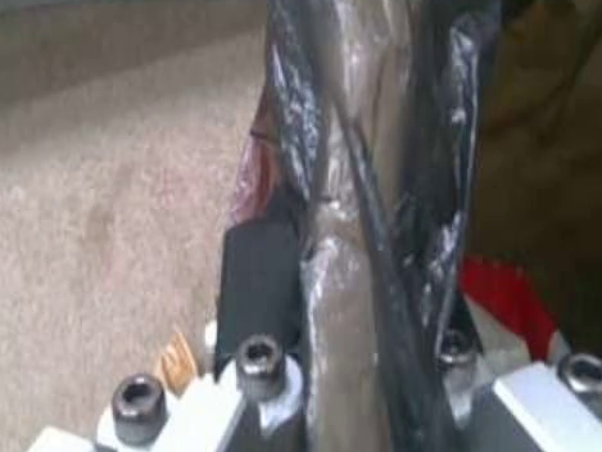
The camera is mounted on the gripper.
Quick sanity check: the point at (x=134, y=48) more than 50 cm out from the camera?
yes

Say the depth of the point at (x=14, y=366). In cm, please. Reply in plain English.
That's 56.0 cm.

Please verify whether the lens is less than 100 cm from the point at (x=89, y=288).
yes

